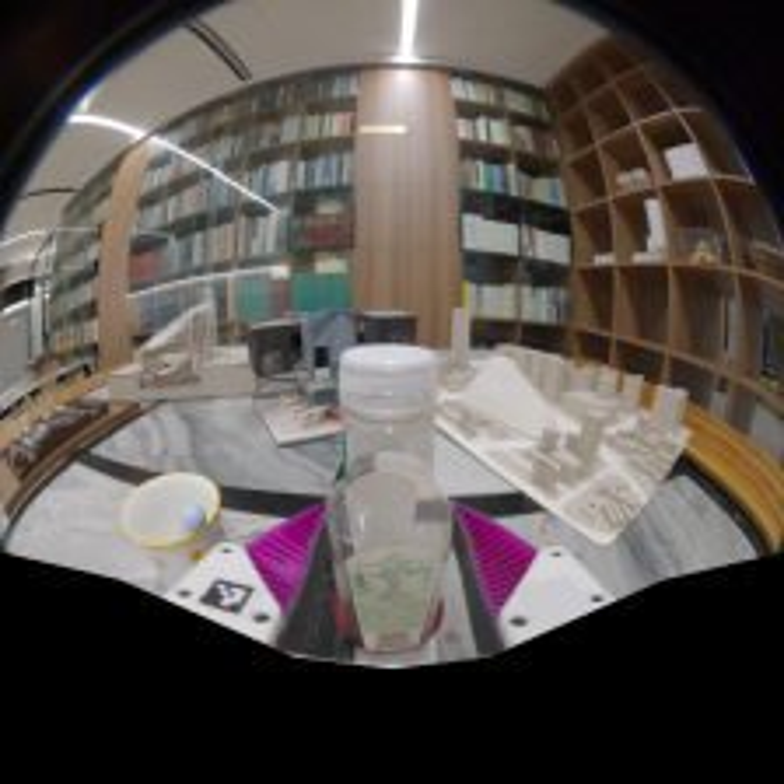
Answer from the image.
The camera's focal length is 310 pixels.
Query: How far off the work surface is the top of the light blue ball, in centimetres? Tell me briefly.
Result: Its top is 11.1 cm up.
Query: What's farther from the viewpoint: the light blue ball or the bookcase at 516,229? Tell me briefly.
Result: It would be the bookcase.
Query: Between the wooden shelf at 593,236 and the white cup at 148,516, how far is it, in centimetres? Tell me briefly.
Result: Roughly 282.4 cm in a straight line.
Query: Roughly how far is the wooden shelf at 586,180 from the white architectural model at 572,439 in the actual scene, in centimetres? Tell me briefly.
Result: Straight line: 259.8 cm.
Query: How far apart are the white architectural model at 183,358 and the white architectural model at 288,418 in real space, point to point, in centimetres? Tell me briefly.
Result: It comes to 39.1 cm.
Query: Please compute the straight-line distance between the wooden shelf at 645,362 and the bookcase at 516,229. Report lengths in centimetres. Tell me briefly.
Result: It's about 136.0 cm.
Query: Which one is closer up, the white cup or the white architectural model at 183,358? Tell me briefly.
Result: The white cup is closest.
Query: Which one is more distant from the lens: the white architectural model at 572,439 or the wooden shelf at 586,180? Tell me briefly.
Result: the wooden shelf
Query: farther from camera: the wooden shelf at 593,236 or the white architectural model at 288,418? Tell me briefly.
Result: I'd go with the wooden shelf.
